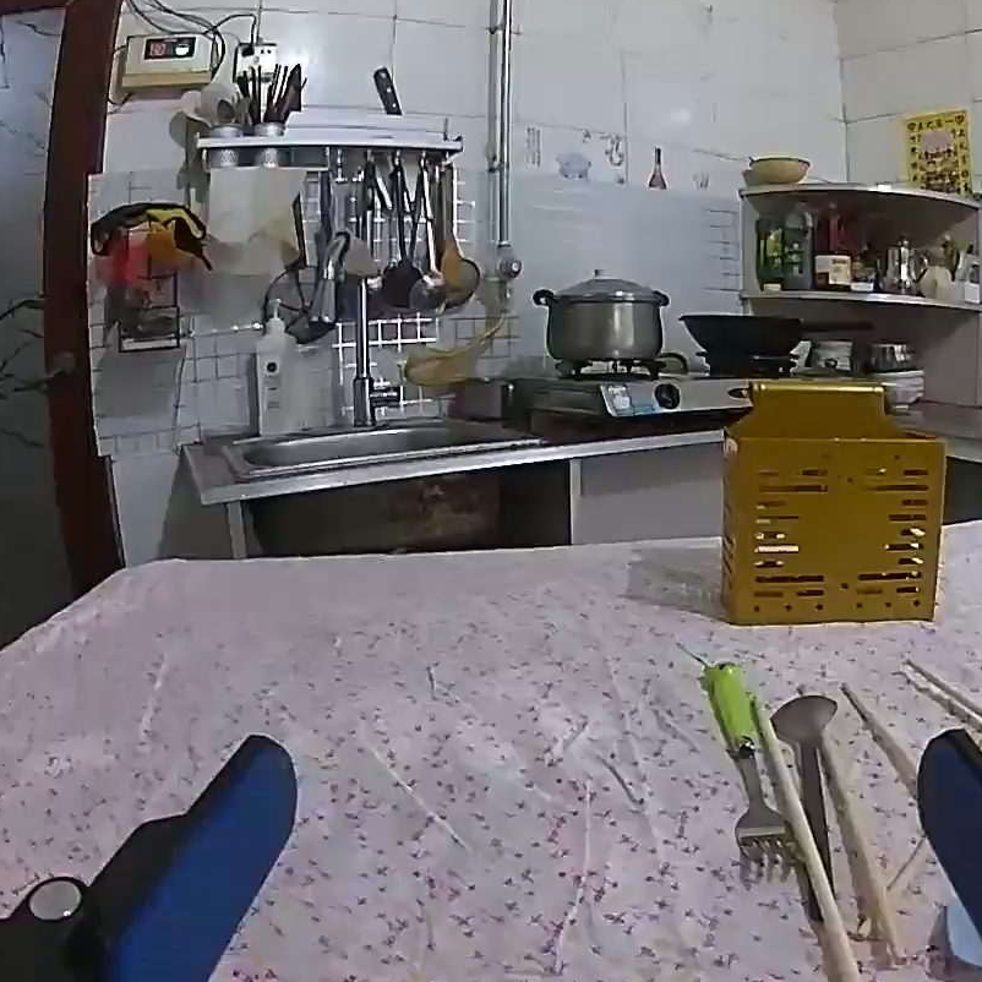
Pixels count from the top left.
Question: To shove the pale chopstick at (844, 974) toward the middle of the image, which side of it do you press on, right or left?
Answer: right

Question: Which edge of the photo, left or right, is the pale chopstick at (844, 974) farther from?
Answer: left

